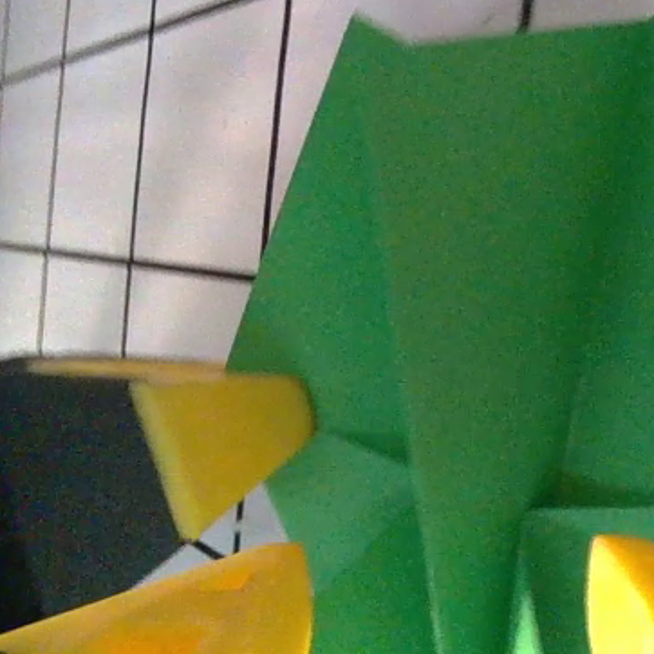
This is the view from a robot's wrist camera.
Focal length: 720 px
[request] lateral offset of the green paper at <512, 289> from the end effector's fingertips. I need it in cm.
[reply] My estimate is 1.4 centimeters to the right.
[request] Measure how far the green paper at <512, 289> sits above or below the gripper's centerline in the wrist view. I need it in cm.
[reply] Target offset 1.5 centimeters up.
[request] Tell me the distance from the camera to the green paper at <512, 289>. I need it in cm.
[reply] Roughly 13.7 centimeters.
